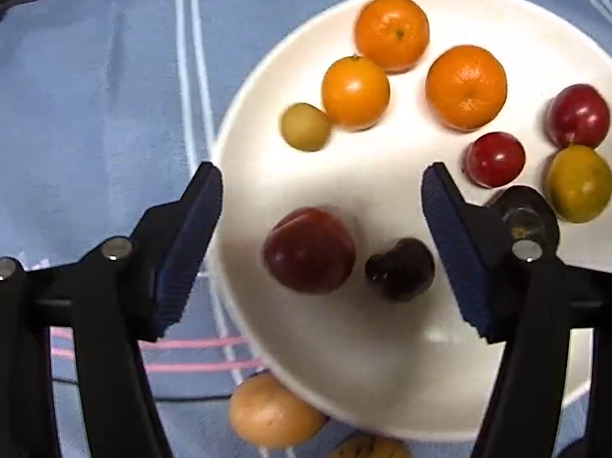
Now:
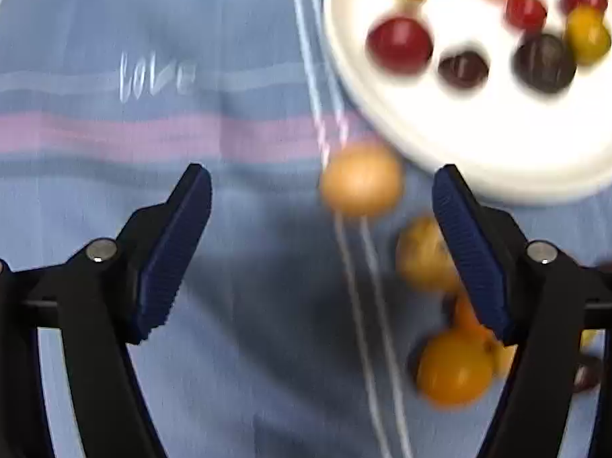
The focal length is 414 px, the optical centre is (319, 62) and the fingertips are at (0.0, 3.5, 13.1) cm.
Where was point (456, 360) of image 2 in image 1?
out of view
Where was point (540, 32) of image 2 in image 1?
[514, 186]
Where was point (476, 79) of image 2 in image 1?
[416, 285]
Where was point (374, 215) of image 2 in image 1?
[291, 448]
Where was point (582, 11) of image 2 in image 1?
[574, 150]
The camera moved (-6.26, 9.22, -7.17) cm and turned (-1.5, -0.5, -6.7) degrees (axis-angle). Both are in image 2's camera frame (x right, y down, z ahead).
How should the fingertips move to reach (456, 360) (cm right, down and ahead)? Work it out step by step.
Same point in image 1: out of view, so can't triangulate
Depth ≈ 14.9 cm
Right of the camera ≈ 6.4 cm
Down from the camera ≈ 14.0 cm
Offset = (right, down, depth) - fingertips = (6.4, 14.0, 14.9) - (0.0, 3.5, 13.1) = (6.4, 10.5, 1.8) cm
Would the fingertips close on that exact spot? no
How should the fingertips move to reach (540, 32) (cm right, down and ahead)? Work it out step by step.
Same point in image 1: (514, 186)
Lens distortion: too large to triangulate
Depth ≈ 25.0 cm
Right of the camera ≈ 14.9 cm
Down from the camera ≈ -2.0 cm
Offset = (right, down, depth) - fingertips = (14.9, -2.0, 25.0) - (0.0, 3.5, 13.1) = (14.9, -5.5, 11.9) cm
Would the fingertips close on that exact spot? no
